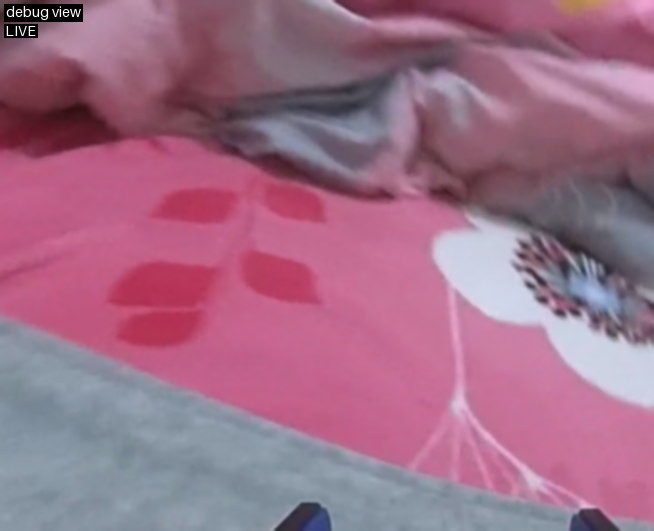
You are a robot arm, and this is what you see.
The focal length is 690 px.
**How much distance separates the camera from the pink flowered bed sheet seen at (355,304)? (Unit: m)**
0.376 m

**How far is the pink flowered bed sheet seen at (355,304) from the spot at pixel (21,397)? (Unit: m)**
0.203 m

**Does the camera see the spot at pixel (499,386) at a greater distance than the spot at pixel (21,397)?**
Yes

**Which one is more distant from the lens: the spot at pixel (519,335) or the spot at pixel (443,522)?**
The spot at pixel (519,335)

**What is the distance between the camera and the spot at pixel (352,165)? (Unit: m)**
0.486 m

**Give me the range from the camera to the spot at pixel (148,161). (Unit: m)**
0.441 m

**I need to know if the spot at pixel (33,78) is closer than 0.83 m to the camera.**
Yes

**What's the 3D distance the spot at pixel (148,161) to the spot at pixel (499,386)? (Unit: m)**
0.261 m

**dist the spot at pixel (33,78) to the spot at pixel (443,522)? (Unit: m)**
0.357 m

